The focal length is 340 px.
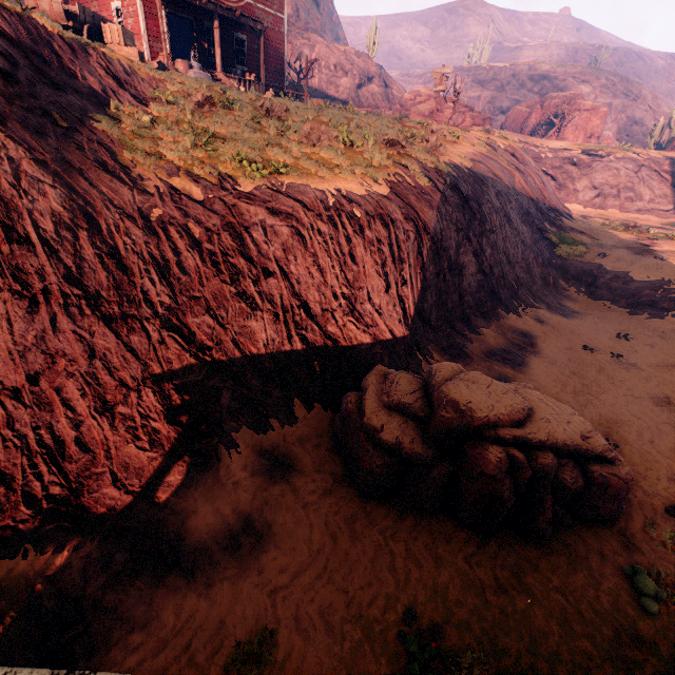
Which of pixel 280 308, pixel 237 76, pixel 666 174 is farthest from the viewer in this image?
pixel 666 174

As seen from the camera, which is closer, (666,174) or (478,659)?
(478,659)

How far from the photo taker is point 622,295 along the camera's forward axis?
627 inches

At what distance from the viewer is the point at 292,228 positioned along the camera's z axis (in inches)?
329

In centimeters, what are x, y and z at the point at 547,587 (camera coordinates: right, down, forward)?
(330, 393, 529)

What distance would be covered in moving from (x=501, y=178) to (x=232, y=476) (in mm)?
18457

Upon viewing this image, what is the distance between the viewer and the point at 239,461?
261 inches

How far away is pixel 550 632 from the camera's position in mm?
4797

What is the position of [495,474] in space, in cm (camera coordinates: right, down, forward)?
(251, 217, 537)

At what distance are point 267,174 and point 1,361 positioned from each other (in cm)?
691

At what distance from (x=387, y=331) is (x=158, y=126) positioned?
930cm

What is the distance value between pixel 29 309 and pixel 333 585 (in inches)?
259

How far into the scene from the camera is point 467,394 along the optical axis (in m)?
6.03

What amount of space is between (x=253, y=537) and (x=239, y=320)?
14.1ft

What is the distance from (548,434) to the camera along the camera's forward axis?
5.91 meters

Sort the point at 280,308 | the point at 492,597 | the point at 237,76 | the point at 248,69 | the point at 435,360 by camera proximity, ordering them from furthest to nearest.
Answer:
the point at 248,69
the point at 237,76
the point at 435,360
the point at 280,308
the point at 492,597

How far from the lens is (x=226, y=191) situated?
8.23 meters

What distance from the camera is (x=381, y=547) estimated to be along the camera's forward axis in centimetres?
561

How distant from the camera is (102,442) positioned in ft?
19.1

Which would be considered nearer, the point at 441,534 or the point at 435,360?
the point at 441,534

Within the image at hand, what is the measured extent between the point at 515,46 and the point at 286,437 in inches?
4034

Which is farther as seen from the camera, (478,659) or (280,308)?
(280,308)

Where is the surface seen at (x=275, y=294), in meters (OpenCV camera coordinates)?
(-1.47, -1.02, 8.02)
